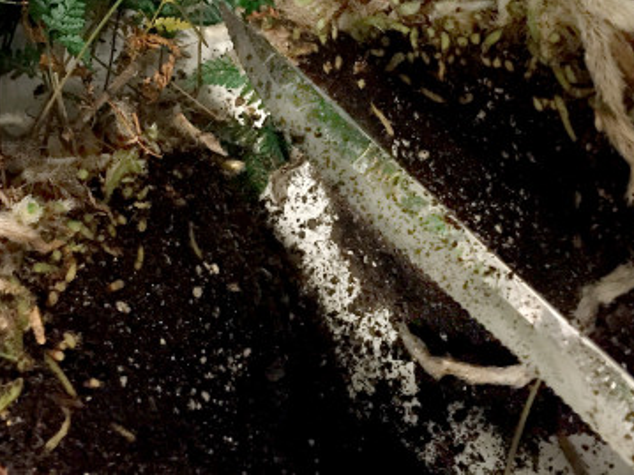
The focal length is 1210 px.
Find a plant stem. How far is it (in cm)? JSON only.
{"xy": [85, 50], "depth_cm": 51.8}
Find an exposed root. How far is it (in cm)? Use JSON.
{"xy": [631, 143], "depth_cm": 46.8}
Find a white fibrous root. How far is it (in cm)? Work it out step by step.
Position in the image: (463, 368)
Endpoints: (405, 346), (527, 384)
Size in pixels = √((527 - 405)² + (384 - 346)²) = 128 px
Real size ≈ 5.3 cm
Depth = focal length · real size / size in pixels = 1210 · 5.3 / 128 = 50.1 cm
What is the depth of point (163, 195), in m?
0.52
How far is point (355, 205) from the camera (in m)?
0.54
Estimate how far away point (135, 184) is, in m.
0.52
